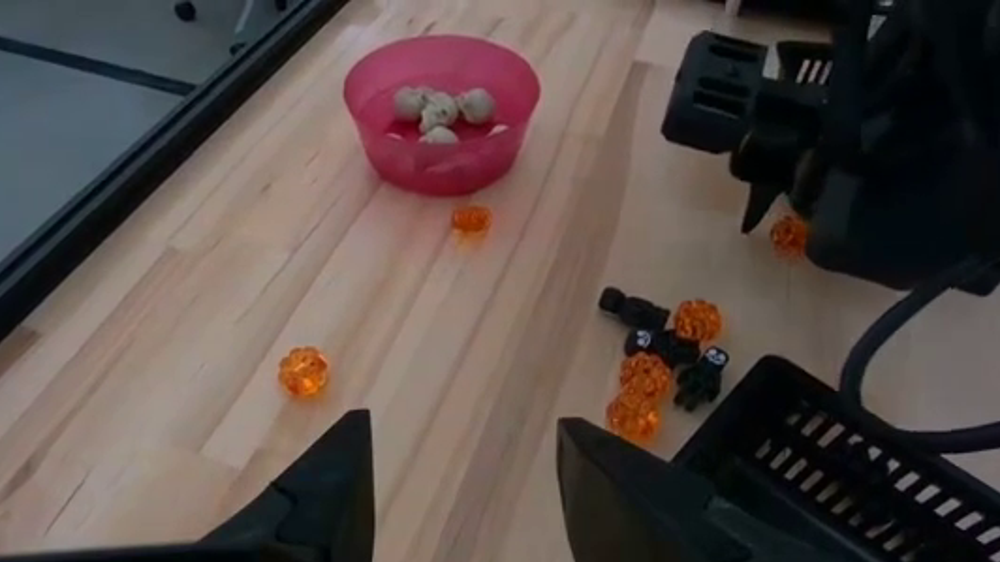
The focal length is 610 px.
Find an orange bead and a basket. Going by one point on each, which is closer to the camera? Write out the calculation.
Orange bead: pixel (303, 365), depth ≈ 28.7 cm
Basket: pixel (873, 499), depth ≈ 23.1 cm
Depths: 23.1 < 28.7
Answer: basket
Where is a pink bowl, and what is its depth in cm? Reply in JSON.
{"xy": [450, 64], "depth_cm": 40.2}
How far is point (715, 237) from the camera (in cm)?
34.9
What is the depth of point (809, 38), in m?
0.476
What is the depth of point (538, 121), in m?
0.417
